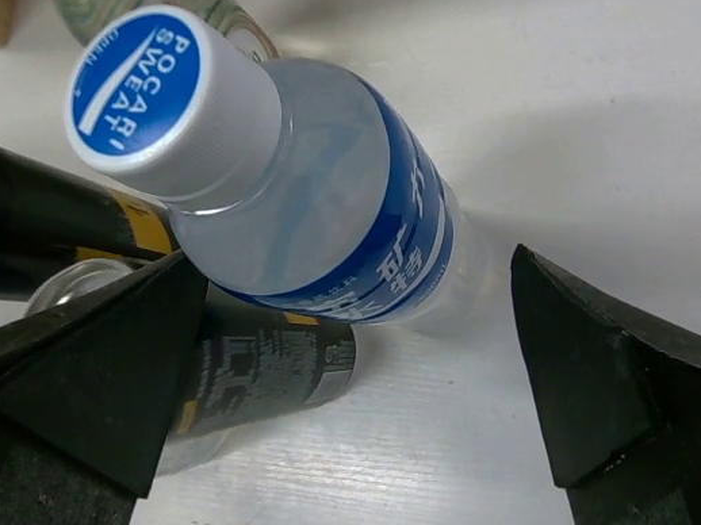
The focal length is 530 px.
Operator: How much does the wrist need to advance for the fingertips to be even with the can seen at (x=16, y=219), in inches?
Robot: 1.2 in
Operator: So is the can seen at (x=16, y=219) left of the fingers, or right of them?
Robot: left
